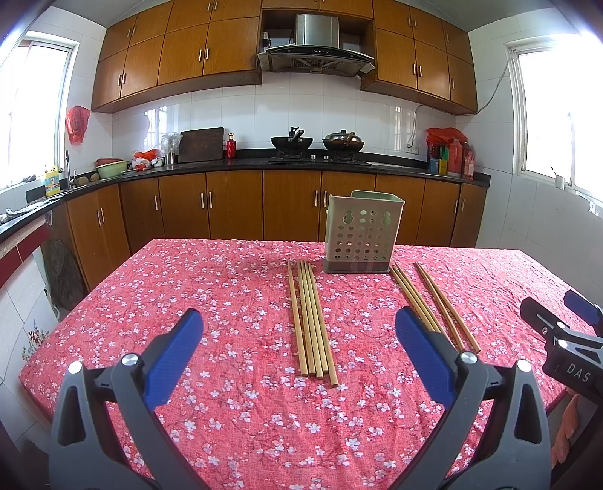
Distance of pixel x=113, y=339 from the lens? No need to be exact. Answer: 21 centimeters
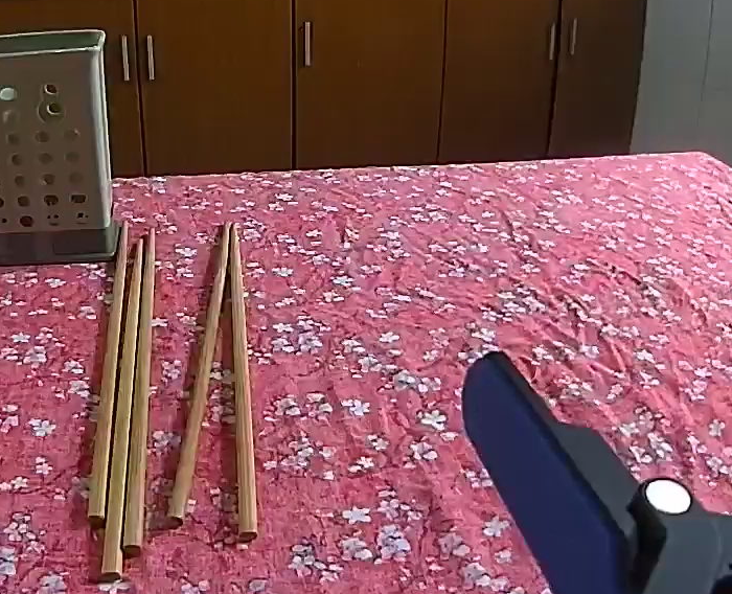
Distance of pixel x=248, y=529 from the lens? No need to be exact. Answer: 22 centimeters
